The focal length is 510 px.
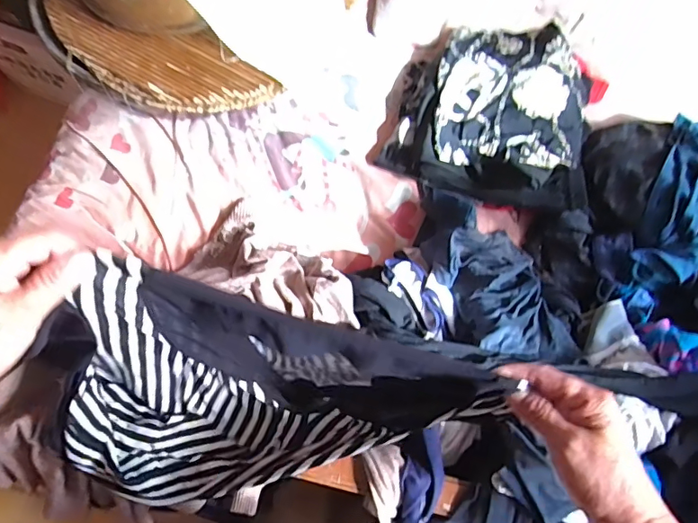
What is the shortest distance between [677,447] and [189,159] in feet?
2.79

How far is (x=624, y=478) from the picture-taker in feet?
1.09

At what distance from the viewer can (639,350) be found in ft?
2.31

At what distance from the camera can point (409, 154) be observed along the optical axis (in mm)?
873

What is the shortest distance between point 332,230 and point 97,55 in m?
0.44

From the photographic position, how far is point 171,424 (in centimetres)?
54.1

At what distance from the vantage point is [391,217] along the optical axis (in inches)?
34.23

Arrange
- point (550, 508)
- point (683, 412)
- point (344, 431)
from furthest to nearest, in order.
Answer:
point (683, 412)
point (550, 508)
point (344, 431)

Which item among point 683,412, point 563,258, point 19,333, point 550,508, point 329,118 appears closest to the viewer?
point 19,333

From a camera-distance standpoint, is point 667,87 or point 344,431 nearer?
point 344,431

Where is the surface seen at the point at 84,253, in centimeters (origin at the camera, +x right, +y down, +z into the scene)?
(-17.6, -0.5, 33.5)

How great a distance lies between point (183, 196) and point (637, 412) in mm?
749

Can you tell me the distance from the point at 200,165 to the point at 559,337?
25.52 inches

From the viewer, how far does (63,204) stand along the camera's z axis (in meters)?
0.88

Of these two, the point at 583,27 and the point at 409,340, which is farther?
the point at 583,27

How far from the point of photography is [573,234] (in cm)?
82.0

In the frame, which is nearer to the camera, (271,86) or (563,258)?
(271,86)

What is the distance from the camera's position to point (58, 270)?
32.8cm

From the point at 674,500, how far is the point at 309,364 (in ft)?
1.45

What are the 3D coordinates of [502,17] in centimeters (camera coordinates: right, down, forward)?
(30.0, -47.7, 98.8)

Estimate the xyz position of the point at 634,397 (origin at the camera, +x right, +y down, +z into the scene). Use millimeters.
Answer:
(363, 173, 642)

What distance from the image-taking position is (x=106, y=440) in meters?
0.52

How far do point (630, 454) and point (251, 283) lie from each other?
1.612ft
